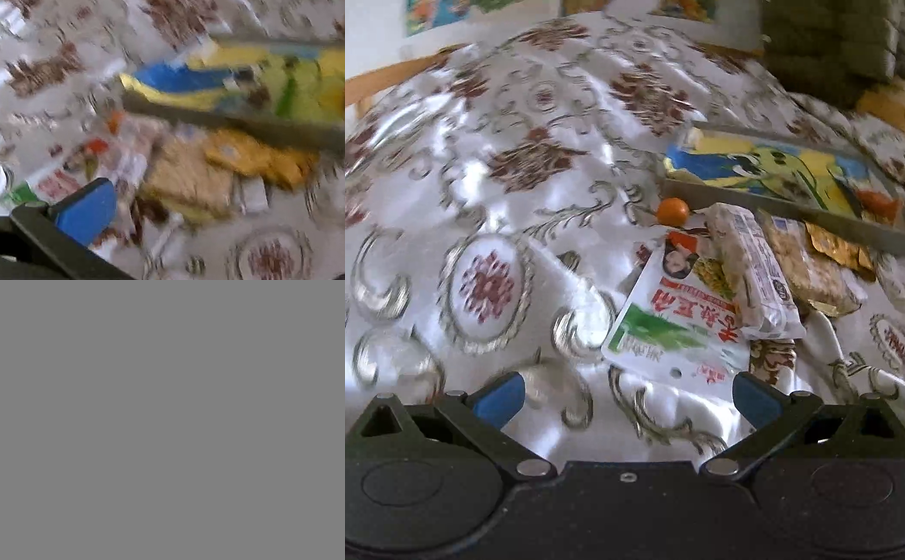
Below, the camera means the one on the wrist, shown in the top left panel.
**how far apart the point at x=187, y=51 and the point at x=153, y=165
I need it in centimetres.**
30.9 cm.

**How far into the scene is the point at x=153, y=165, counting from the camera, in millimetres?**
354 mm.

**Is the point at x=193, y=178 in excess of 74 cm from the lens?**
No.

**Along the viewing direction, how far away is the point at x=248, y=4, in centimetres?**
68.5 cm.

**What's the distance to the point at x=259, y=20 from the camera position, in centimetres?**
63.7 cm.

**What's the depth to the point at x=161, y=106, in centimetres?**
44.5 cm.

